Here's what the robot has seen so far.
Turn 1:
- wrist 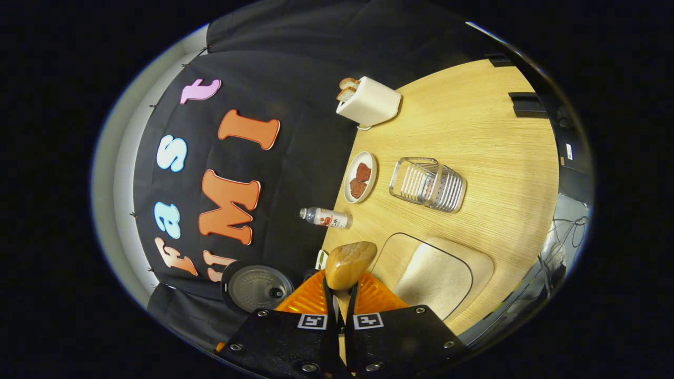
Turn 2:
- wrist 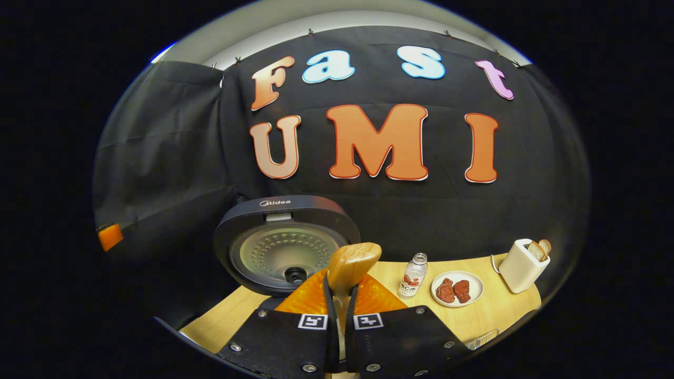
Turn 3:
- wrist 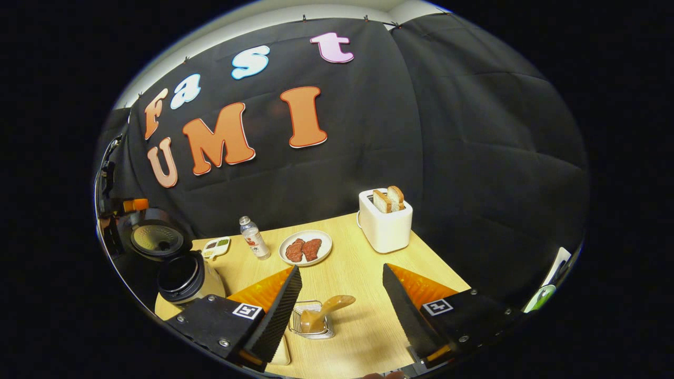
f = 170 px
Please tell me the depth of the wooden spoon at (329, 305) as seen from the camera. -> 22.2 centimeters.
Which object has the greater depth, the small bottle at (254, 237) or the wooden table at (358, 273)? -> The small bottle.
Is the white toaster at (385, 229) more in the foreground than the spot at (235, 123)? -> Yes.
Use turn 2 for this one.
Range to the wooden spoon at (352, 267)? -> 9.6 centimeters.
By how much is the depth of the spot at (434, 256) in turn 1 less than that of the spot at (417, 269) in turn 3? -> 15.6 centimeters.
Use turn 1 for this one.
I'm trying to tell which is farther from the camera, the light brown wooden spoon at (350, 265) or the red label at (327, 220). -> The red label.
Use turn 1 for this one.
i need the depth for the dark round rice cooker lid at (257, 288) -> 37.9 centimeters.
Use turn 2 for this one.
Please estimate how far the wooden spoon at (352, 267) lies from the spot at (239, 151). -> 95.7 centimeters.
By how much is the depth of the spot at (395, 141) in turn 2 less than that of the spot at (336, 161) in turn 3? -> 20.2 centimeters.
